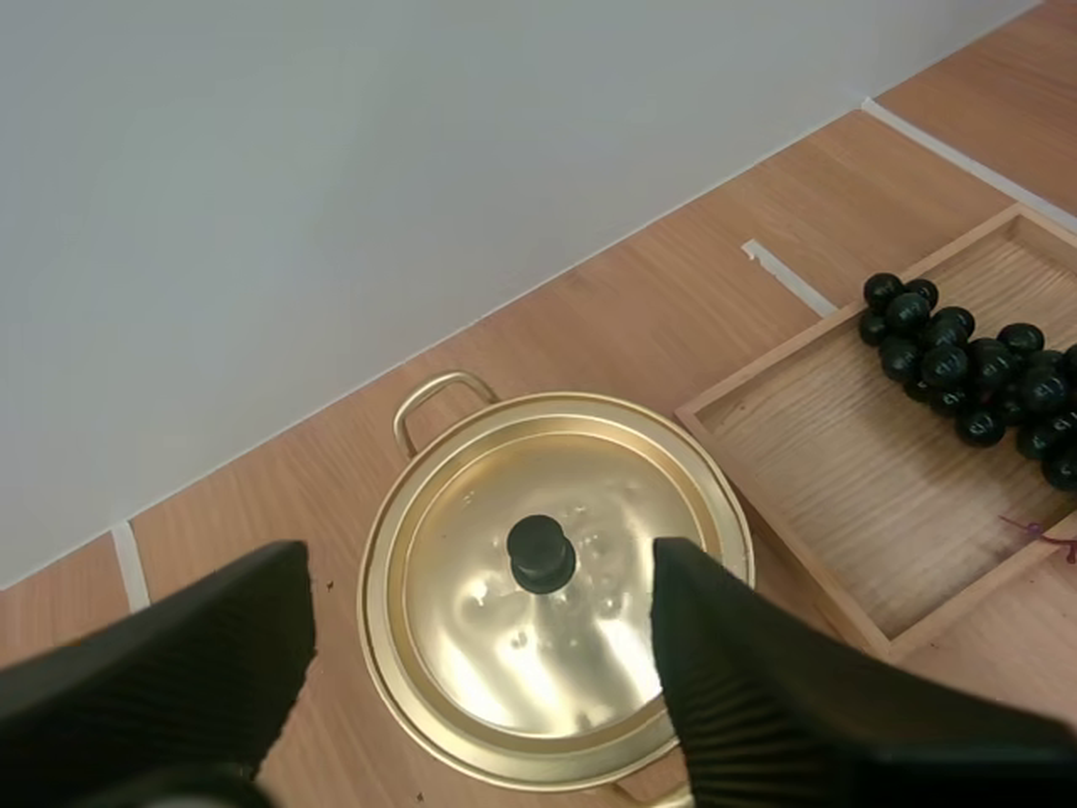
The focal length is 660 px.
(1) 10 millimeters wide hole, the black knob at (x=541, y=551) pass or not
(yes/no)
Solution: No.
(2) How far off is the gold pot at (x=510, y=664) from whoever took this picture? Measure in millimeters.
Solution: 263 millimeters.
